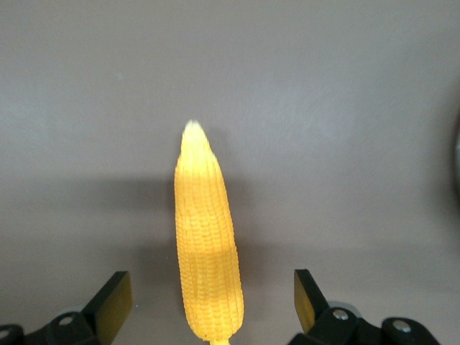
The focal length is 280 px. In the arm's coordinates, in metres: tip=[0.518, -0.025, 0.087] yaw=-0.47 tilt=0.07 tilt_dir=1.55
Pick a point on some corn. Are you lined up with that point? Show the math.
Corn: pixel (206, 248)
Going straight down, the gripper lands at: (218, 248)
Offset right in the picture ≈ -0.009 m
Offset up in the picture ≈ 0.001 m
Picture right, in the arm's axes = (cos(yaw), sin(yaw)) = (cos(-0.47), sin(-0.47)) = (0.892, -0.453)
Picture up, in the arm's axes = (-sin(yaw), cos(yaw)) = (0.453, 0.892)
Move = offset right × picture right + offset up × picture up = -0.009 × (0.892, -0.453) + 0.001 × (0.453, 0.892) = (-0.008, 0.005) m
New position = tip + move = (0.518, -0.025) + (-0.008, 0.005) = (0.510, -0.020) m
Distance to move = √((-0.008)² + 0.005²) = 0.009 m
Lined up (within 0.02 m)? 0.009 < 0.02, so yes
